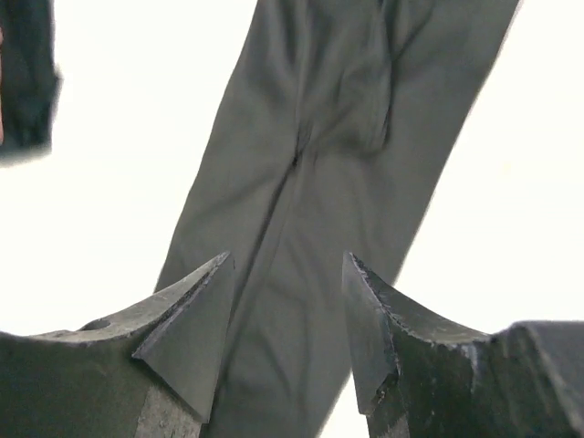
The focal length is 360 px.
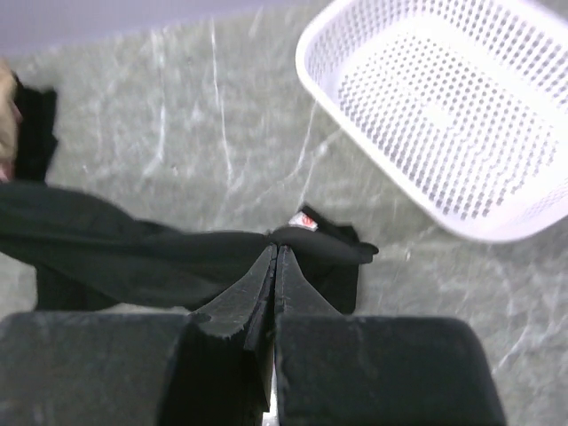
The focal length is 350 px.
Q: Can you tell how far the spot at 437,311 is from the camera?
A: Approx. 39.8 centimetres
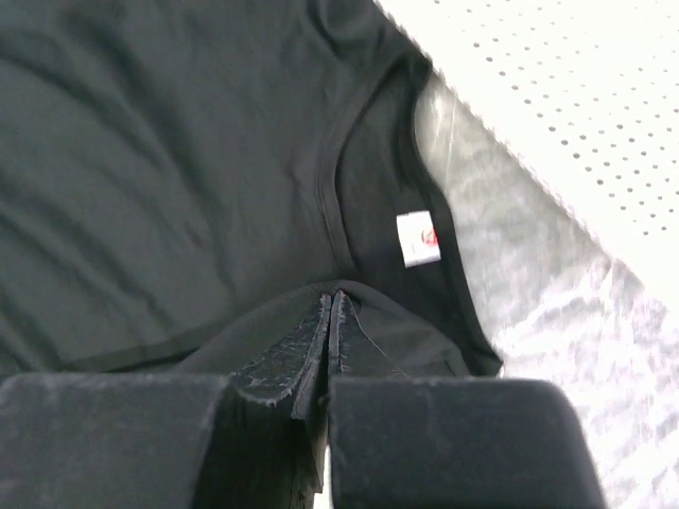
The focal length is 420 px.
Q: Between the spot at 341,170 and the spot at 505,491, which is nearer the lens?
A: The spot at 505,491
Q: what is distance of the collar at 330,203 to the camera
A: Approx. 27.4 centimetres
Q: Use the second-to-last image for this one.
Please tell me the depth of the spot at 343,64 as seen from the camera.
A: Approx. 50.2 centimetres
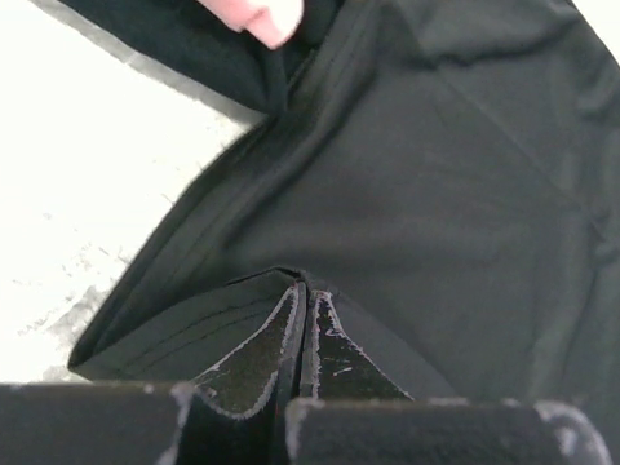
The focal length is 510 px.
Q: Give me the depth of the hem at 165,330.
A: Approx. 21.9 centimetres
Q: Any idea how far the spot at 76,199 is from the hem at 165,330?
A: Approx. 6.5 centimetres
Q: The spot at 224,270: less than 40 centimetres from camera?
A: Yes
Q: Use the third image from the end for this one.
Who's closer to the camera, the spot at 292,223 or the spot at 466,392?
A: The spot at 466,392
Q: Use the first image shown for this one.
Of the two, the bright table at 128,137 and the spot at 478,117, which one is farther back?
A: The bright table at 128,137
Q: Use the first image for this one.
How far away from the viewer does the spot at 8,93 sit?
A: Approx. 41.3 centimetres
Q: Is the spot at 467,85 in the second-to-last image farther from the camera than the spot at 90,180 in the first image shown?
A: No
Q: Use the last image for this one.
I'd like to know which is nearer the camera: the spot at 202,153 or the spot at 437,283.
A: The spot at 202,153
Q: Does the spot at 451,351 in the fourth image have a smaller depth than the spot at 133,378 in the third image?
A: No
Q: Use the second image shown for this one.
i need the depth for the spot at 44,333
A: Approx. 3.3 centimetres
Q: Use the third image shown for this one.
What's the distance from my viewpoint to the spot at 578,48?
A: Approx. 25.8 centimetres
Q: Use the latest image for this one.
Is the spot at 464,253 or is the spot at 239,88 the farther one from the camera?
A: The spot at 464,253
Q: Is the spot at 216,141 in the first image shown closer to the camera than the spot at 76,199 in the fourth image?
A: No
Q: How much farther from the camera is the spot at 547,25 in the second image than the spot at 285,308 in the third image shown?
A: 9.6 centimetres
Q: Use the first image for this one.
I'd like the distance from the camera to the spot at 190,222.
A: Approx. 37.2 centimetres
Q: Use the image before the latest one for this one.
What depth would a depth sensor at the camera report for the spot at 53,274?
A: Approx. 28.0 centimetres
